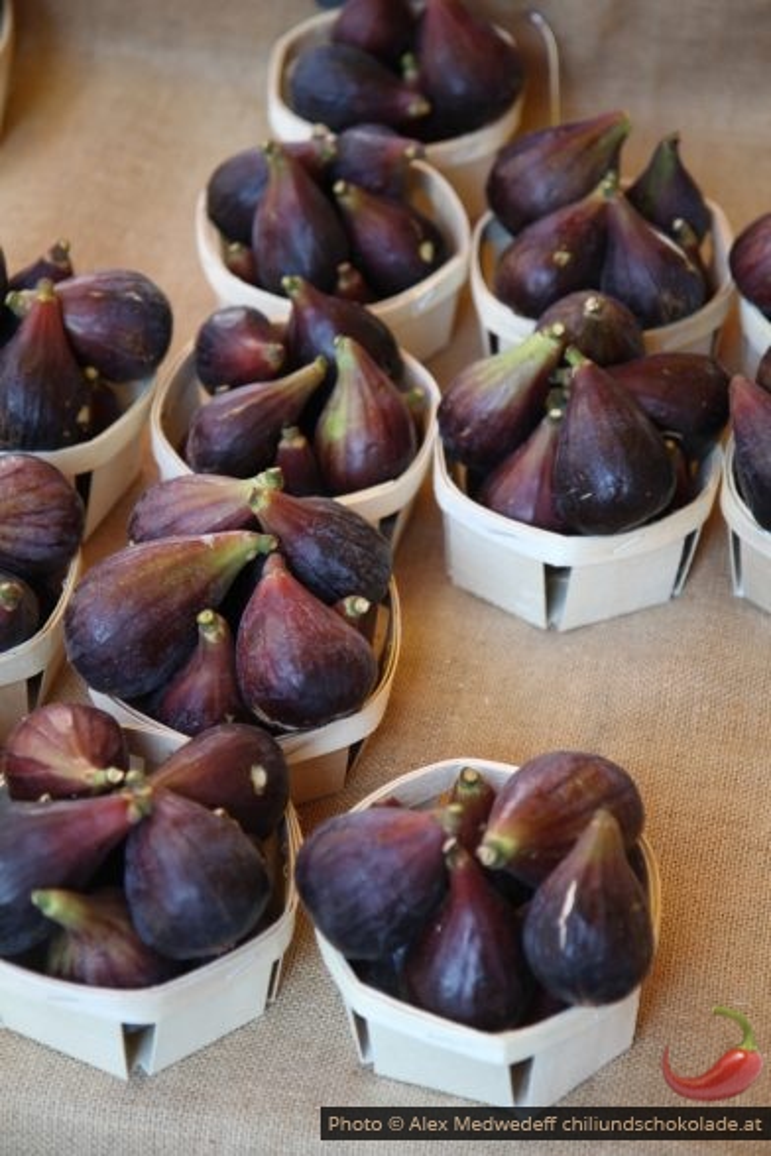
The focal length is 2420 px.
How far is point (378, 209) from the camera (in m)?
1.12
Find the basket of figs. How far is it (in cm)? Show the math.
Location: (488, 924)
Endpoints: (358, 1050), (634, 783)
Span in the image = sqrt((634 - 358)^2 + (1050 - 783)^2) = 384 px
Physical span: about 13.0 cm
Distance = focal length * physical span / span in the image = 2420 * 13.0 / 384 = 81.9 cm
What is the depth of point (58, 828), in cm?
82.3
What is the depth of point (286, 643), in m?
0.89
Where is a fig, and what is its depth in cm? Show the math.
Location: (150, 608)
Endpoints: (77, 671), (250, 531)
Span in the image = sqrt((250 - 77)^2 + (671 - 531)^2) = 223 px
Physical span: about 8.4 cm
Distance = focal length * physical span / span in the image = 2420 * 8.4 / 223 = 91.2 cm
